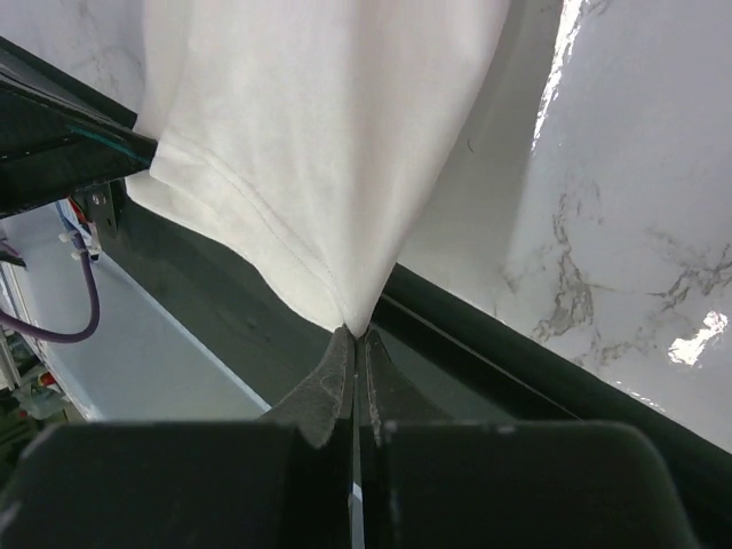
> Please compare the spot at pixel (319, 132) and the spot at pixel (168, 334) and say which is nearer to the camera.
spot at pixel (319, 132)
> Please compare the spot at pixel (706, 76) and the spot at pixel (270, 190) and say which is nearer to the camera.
spot at pixel (706, 76)
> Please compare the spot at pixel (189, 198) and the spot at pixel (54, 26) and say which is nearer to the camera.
spot at pixel (189, 198)
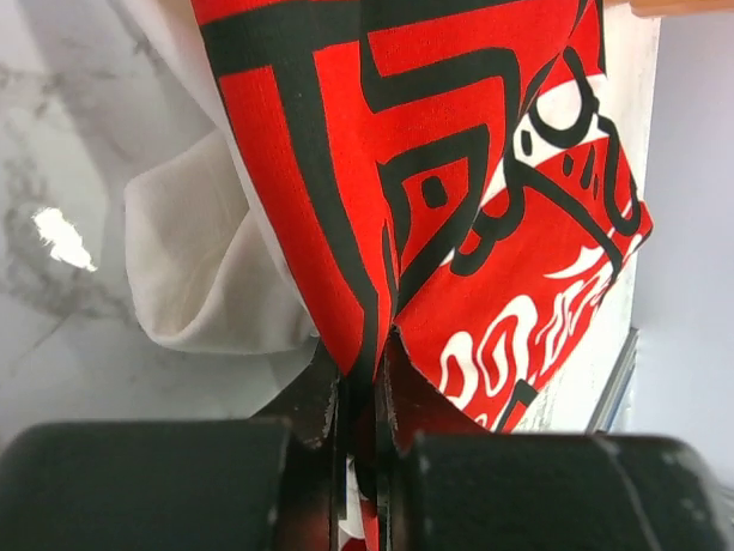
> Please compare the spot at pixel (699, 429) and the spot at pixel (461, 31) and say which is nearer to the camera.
spot at pixel (461, 31)
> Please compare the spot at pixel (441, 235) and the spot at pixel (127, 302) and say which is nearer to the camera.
spot at pixel (127, 302)
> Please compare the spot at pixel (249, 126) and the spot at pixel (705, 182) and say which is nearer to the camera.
spot at pixel (249, 126)
